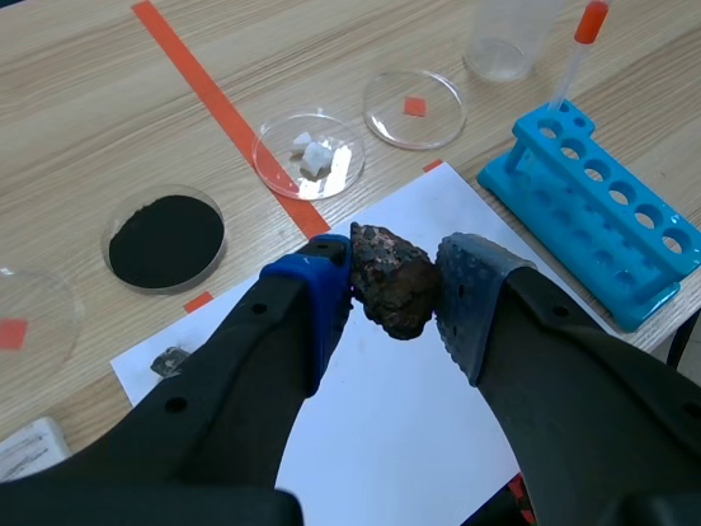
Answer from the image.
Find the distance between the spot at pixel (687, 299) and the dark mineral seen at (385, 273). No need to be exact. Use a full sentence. The estimated distance from the dark mineral seen at (385, 273) to the spot at pixel (687, 299) is 34 cm.
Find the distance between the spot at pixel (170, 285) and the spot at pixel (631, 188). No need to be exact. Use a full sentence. The estimated distance from the spot at pixel (631, 188) to the spot at pixel (170, 285) is 32 cm.
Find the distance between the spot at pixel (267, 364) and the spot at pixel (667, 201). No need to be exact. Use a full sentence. The estimated distance from the spot at pixel (667, 201) to the spot at pixel (267, 364) is 43 cm.
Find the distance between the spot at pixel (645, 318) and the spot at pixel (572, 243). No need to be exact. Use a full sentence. The estimated distance from the spot at pixel (572, 243) to the spot at pixel (645, 318) is 7 cm.
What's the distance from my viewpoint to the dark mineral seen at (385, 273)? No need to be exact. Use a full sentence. The dark mineral seen at (385, 273) sits 14 cm from the camera.
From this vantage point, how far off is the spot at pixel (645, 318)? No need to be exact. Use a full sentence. In camera coordinates, the spot at pixel (645, 318) has a depth of 35 cm.
